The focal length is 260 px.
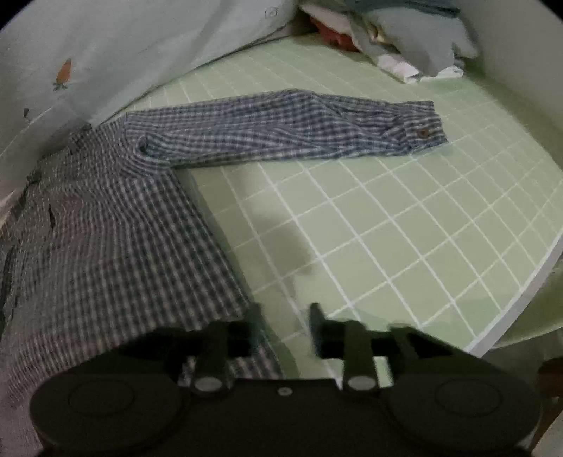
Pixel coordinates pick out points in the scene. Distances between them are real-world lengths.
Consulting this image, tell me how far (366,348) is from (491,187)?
24.8 centimetres

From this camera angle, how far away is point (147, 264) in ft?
0.692

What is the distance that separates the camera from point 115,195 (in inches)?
10.18

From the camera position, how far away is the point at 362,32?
12.46 inches

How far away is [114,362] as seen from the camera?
57 millimetres

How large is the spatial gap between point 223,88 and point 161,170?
20.6cm

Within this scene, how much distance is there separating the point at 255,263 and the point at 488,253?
0.651 feet

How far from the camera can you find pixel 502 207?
19.6 cm

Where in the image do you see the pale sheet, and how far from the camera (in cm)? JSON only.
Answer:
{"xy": [147, 46], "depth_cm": 33.1}

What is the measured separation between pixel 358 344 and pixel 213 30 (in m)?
0.565

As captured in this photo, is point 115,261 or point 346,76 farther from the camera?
point 346,76

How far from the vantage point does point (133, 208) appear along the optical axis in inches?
9.57

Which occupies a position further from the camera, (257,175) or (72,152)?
(72,152)

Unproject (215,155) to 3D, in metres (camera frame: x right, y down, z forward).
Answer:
(-0.077, -0.095, 0.265)

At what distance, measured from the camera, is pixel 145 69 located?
37.4 centimetres

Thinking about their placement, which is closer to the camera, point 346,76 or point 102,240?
point 102,240

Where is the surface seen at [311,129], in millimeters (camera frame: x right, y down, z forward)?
(26, -120, 259)

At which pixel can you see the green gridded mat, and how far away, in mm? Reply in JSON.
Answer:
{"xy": [404, 246], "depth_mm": 195}

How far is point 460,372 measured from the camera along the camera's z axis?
0.053 meters
